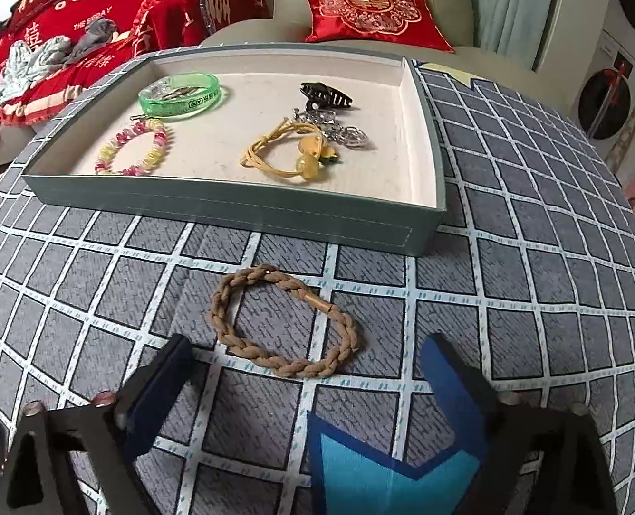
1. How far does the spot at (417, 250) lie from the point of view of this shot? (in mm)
138 millimeters.
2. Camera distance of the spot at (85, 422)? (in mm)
49 millimeters.
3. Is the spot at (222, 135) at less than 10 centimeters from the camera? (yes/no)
No.
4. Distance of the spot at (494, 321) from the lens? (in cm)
12.5 centimeters.
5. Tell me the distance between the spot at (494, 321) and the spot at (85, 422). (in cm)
16.8 centimeters.
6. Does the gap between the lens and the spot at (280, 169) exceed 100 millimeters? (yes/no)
Yes.
